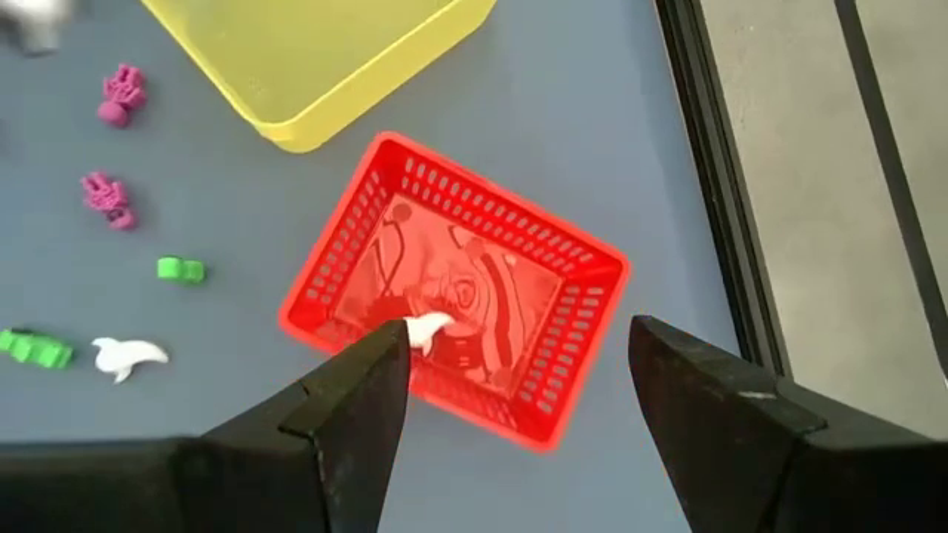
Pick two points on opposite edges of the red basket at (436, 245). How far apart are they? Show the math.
Real size ≈ 14.9 cm
Edge pixels: (327, 225), (592, 358)
Size in pixels = √((592 − 327)² + (358 − 225)²) = 297 px
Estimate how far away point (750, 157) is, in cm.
116.1
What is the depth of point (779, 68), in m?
1.18
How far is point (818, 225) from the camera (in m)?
1.15
